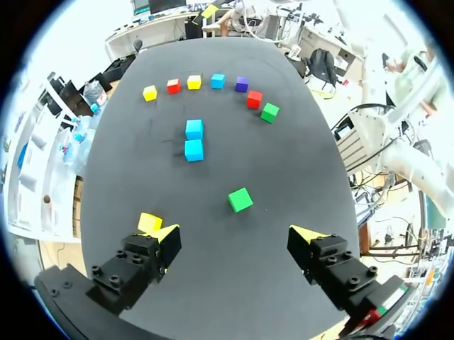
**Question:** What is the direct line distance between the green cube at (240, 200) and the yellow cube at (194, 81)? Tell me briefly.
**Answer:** Approximately 31.6 centimetres.

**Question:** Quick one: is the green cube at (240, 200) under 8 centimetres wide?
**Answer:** Yes.

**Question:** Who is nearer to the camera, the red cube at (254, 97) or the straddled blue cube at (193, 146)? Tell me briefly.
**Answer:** Closer: the straddled blue cube

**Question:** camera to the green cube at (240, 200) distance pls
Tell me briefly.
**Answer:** That's 23.1 centimetres.

